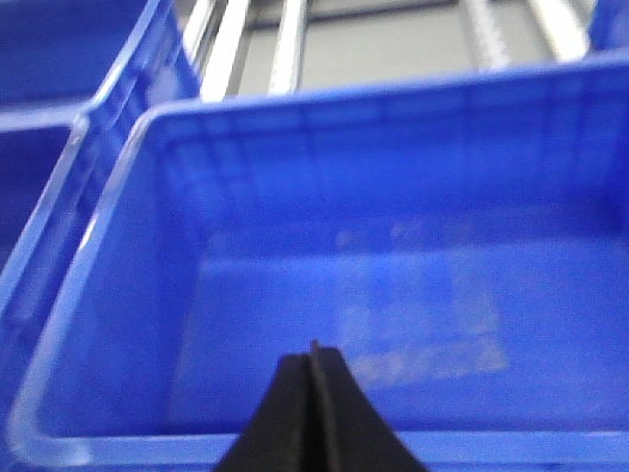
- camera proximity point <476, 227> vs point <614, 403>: Point <614, 403>
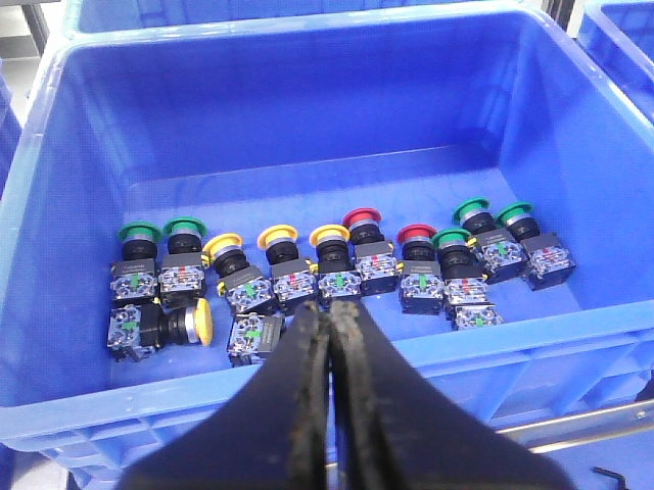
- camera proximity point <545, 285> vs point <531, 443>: Point <531, 443>
